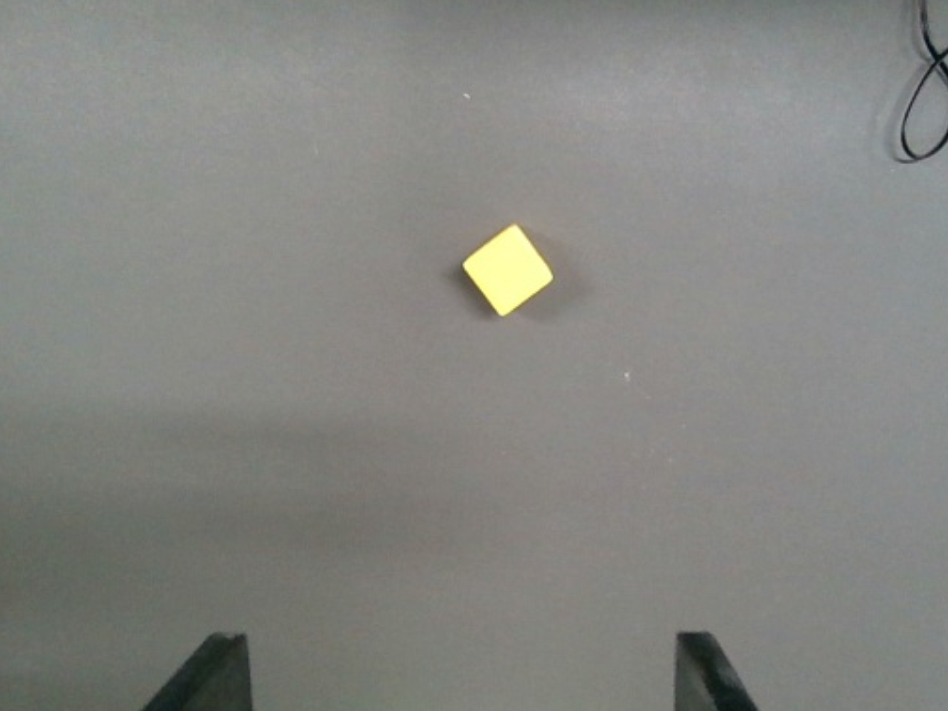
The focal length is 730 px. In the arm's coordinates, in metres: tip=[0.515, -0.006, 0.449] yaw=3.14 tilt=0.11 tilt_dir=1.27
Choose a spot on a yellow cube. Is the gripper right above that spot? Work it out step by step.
Yellow cube: at (505, 268)
Where the gripper would land: (494, 353)
Gap right in the image ≈ 0.010 m
Gap up in the image ≈ 0.073 m
Image right, in the arm's axes = (cos(yaw), sin(yaw)) = (cos(3.14), sin(3.14)) = (-1.000, 0.002)
Image up, in the arm's axes = (-sin(yaw), cos(yaw)) = (-0.002, -1.000)
Move = gap right · image right + gap up · image up = 0.010 · (-1.000, 0.002) + 0.073 · (-0.002, -1.000) = (-0.010, -0.073) m
Goal = tip + move = (0.515, -0.006) + (-0.010, -0.073) = (0.505, -0.079) m
Length of the move = √((-0.010)² + (-0.073)²) = 0.074 m
Lined up (within 0.02 m)? 0.074 ≥ 0.02, so no
